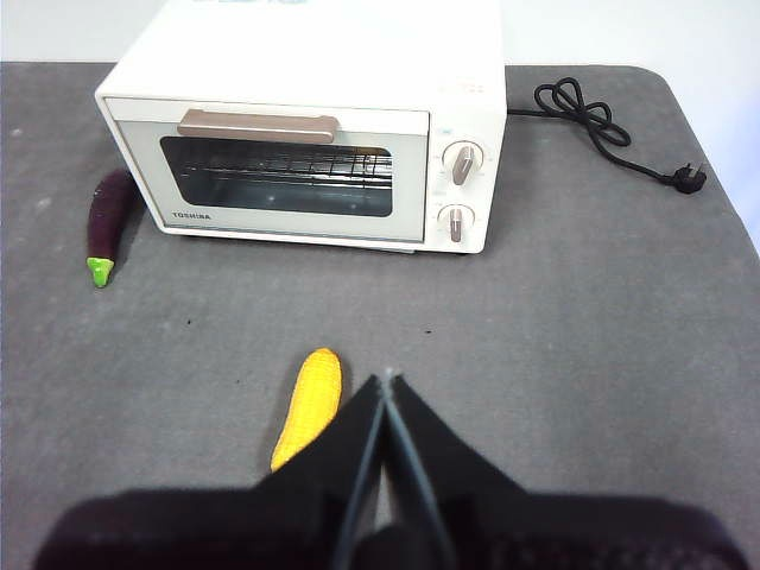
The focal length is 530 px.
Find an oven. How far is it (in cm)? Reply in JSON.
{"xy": [311, 128], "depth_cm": 45.1}
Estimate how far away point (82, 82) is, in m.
0.845
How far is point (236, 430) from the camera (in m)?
0.480
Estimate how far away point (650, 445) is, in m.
0.471
